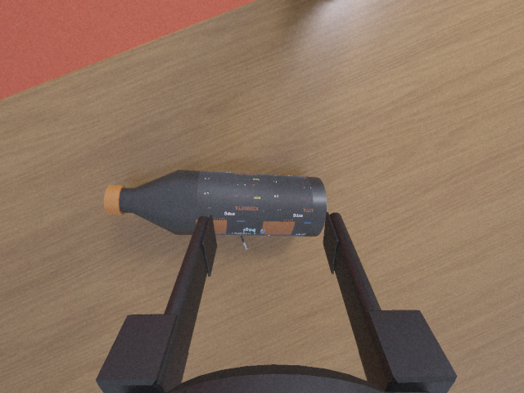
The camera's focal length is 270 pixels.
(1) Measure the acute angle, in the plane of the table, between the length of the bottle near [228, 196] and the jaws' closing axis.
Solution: 7 degrees.
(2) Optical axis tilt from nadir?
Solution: 18 degrees.
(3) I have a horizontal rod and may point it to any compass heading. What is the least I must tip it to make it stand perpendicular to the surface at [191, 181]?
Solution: 35 degrees.
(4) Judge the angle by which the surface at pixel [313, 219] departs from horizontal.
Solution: 7 degrees.
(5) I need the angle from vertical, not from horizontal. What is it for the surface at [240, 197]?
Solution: 62 degrees.
